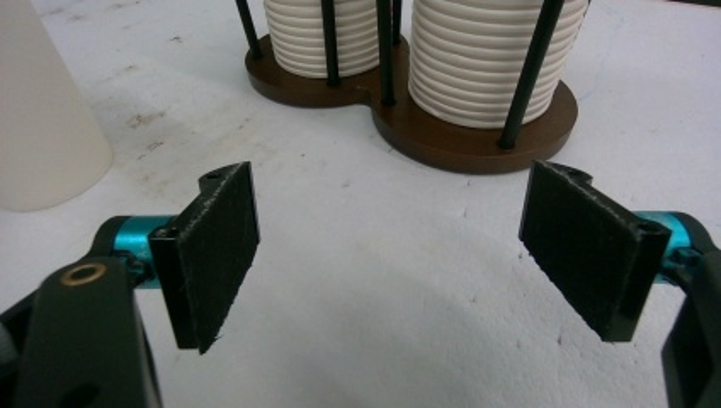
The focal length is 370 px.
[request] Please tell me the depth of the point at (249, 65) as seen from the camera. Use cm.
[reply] 23.3 cm.
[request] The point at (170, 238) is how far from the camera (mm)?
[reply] 64 mm.
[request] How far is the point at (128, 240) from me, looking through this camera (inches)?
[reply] 2.9 in.
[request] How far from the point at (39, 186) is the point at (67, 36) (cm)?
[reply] 22.4 cm.
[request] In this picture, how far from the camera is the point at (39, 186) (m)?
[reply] 0.166 m.
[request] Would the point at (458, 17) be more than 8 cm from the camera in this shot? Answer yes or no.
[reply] Yes.
